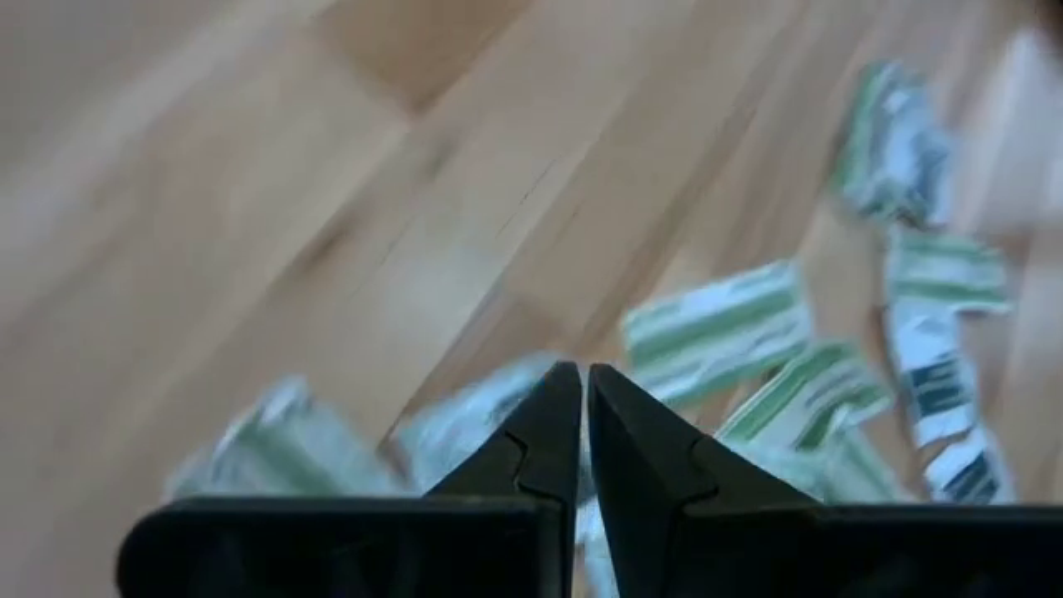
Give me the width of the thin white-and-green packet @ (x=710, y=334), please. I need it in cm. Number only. 3.4
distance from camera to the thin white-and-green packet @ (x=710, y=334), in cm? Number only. 17.8
